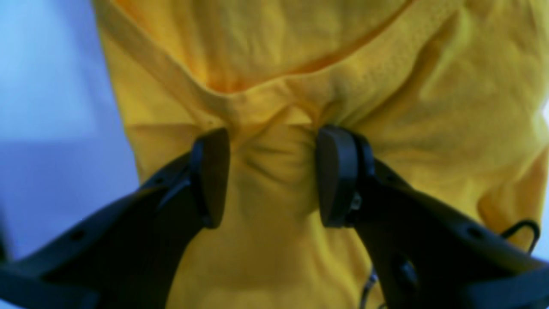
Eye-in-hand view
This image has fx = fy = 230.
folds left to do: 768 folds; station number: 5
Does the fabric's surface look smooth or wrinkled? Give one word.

Wrinkled

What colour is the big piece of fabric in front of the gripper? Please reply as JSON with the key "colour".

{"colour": "yellow"}

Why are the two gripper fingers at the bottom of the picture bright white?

They aren't white; both gripper fingers are black.

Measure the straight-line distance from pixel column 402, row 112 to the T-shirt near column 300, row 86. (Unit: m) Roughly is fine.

0.05 m.

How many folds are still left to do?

768 folds

